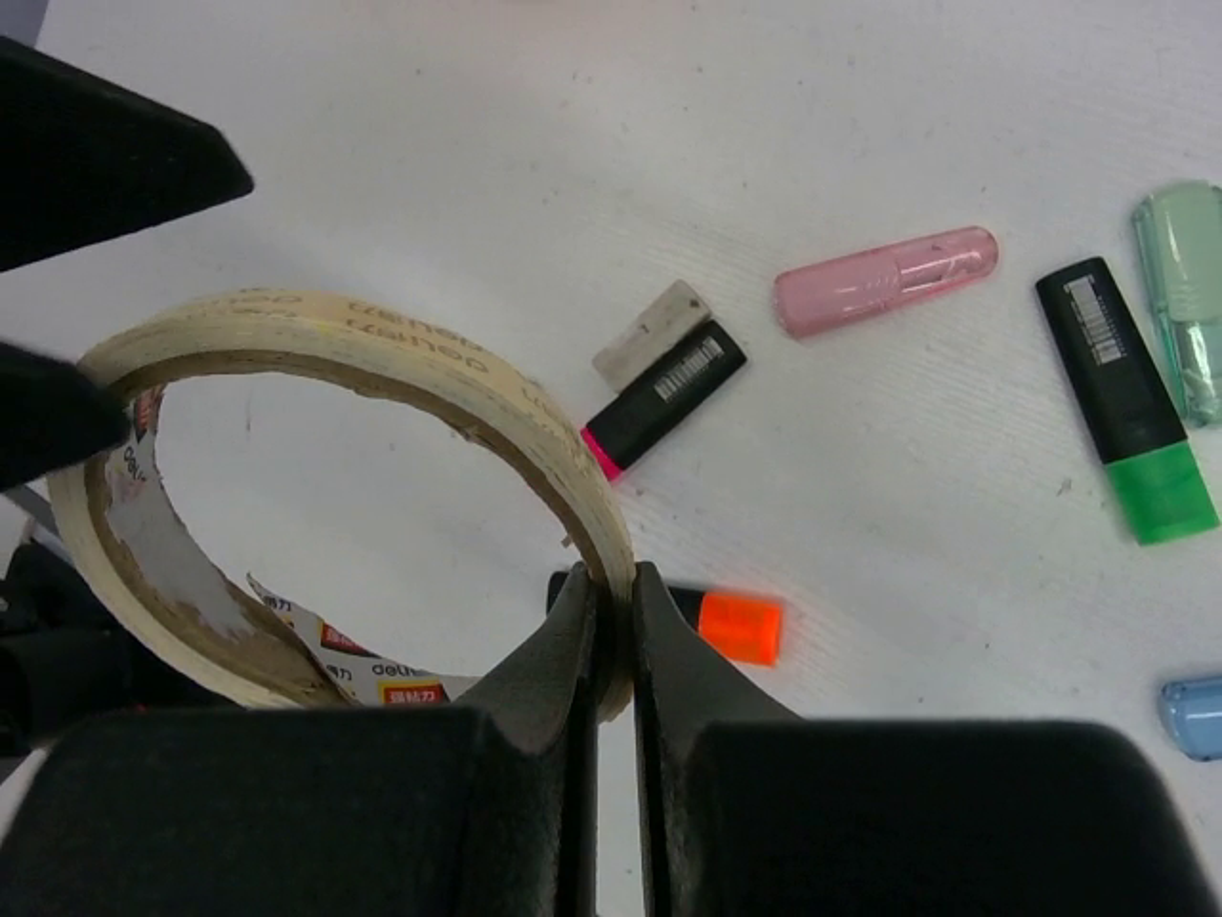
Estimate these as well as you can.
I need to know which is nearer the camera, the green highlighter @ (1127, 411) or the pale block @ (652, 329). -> The green highlighter.
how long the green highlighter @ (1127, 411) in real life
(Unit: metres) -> 0.104 m.
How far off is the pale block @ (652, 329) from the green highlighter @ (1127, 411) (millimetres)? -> 183 mm.
